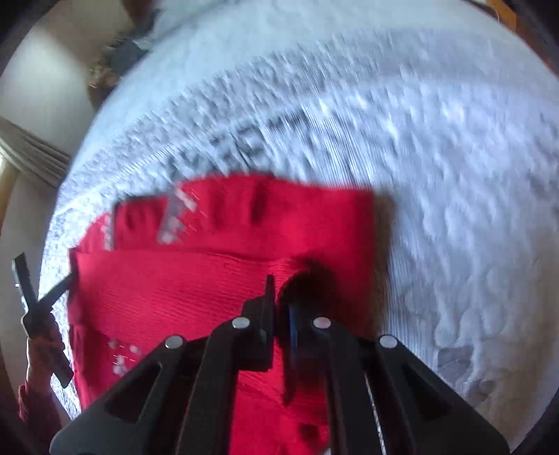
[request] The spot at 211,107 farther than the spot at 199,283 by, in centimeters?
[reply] 11.3
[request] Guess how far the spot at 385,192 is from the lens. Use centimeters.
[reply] 12.8
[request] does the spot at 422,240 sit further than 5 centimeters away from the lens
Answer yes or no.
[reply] yes
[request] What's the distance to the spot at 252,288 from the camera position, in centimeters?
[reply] 12.2
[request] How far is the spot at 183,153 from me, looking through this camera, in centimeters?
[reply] 23.9
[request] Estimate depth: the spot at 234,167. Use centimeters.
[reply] 19.4
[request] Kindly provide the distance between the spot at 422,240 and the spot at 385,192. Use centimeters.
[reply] 4.0
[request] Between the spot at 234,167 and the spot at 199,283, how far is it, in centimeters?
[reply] 11.2
